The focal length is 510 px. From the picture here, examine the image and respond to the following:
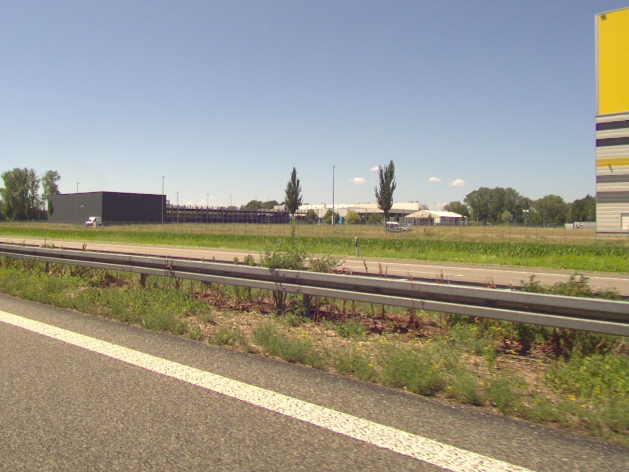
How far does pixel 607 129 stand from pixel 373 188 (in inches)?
1195

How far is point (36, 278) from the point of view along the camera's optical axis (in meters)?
10.6

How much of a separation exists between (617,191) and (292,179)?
4138 centimetres

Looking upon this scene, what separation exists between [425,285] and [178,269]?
4.36 meters

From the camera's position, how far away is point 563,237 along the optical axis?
182 feet

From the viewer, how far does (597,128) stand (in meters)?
70.1

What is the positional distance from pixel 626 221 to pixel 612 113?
13341 mm

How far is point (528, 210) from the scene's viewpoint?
199 feet

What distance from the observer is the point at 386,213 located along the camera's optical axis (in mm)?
67772

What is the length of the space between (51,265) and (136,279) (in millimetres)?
2402

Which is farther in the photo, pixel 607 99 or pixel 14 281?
pixel 607 99

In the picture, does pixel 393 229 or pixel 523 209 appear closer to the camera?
pixel 523 209

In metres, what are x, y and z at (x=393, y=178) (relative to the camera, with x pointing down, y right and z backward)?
(-7.31, 9.98, -67.88)

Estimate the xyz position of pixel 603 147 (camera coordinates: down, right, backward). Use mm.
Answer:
(-11136, 36309, -69930)

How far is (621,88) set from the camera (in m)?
68.7

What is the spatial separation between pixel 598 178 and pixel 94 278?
72.6 metres

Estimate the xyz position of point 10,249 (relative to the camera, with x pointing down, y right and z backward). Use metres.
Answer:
(0.34, -7.82, -12.46)

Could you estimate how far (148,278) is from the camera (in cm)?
1095

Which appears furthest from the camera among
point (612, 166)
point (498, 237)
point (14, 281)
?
point (612, 166)

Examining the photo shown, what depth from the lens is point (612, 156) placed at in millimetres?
69399

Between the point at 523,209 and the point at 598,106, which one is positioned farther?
the point at 598,106

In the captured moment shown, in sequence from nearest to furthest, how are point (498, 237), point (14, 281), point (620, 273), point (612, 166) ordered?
1. point (14, 281)
2. point (620, 273)
3. point (498, 237)
4. point (612, 166)

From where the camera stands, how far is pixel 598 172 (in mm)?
70235
